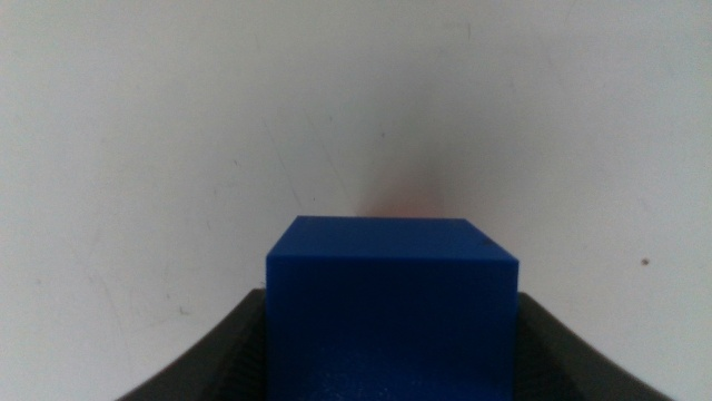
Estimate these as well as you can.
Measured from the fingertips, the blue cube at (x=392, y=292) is 0.5 in away.
